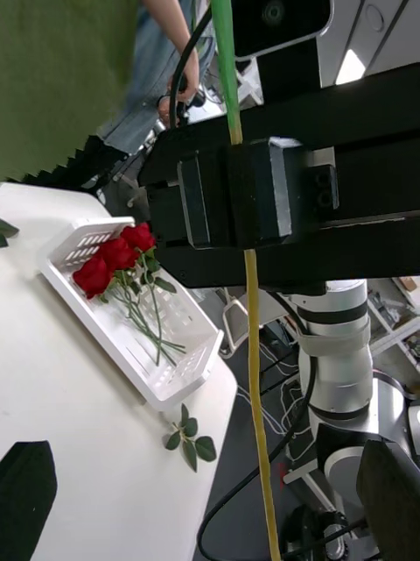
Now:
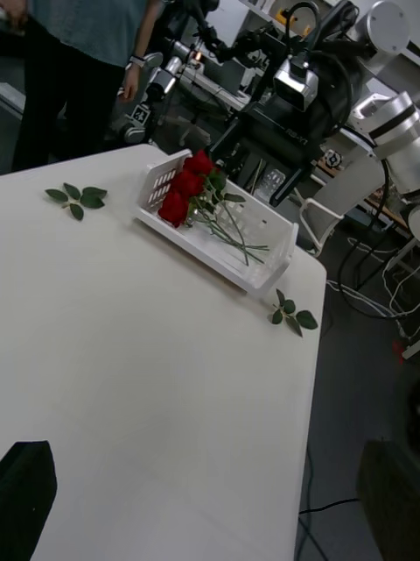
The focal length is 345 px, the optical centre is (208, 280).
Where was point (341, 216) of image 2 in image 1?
[261, 326]
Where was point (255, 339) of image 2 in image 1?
[140, 470]
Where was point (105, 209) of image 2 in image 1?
[6, 251]
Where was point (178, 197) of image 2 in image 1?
[103, 266]
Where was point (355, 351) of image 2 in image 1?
[241, 467]
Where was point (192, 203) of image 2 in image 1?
[116, 277]
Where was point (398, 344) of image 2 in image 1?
[282, 466]
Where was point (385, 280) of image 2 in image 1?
[282, 393]
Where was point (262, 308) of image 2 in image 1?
[159, 424]
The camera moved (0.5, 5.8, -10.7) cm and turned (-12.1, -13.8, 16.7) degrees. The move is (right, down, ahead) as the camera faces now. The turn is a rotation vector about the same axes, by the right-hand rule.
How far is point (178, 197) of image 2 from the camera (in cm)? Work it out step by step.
Same point in image 1: (103, 266)
Lens distortion: small
With the camera's turn undone = (103, 266) rotated by (12.1, 13.8, -16.7) degrees = (177, 213)
Parallax in y = 213 − 197 = 16 px
Pixels from centre = 213 − 280 = -67 px
Depth = (focal length × move down − pixels from centre × move ahead) ÷ parallax = (345 × 5.8 − (-67) × (-10.7)) ÷ 16 = (2001 − 716.9) ÷ 16 = 1284.1 ÷ 16 = 80.3 cm
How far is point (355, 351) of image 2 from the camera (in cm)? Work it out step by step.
Same point in image 1: (241, 467)
Lens distortion: small
With the camera's turn undone = (241, 467) rotated by (12.1, 13.8, -16.7) degrees = (364, 363)
Parallax in y = 363 − 351 = 12 px
Pixels from centre = 363 − 280 = 83 px
Depth = (focal length × move down − pixels from centre × move ahead) ÷ parallax = (345 × 5.8 − 83 × (-10.7)) ÷ 12 = (2001 − (-888.1)) ÷ 12 = 2889.1 ÷ 12 = 240.8 cm
